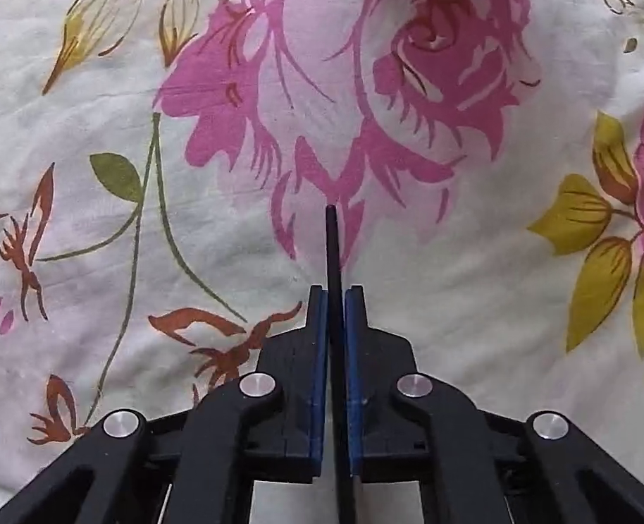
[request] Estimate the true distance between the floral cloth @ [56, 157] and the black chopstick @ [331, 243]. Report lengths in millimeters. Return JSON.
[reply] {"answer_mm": 106}
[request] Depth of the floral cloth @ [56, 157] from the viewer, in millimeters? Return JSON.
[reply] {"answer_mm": 137}
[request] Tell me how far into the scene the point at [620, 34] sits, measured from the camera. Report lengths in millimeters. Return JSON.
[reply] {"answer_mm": 139}
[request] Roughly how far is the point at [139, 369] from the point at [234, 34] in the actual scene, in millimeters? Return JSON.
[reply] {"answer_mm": 121}
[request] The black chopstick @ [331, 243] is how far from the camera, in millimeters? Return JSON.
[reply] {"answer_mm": 133}
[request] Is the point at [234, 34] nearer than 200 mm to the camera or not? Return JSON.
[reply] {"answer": true}
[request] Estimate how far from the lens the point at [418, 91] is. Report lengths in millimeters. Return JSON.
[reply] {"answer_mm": 138}
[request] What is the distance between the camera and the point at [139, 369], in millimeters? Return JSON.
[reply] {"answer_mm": 129}
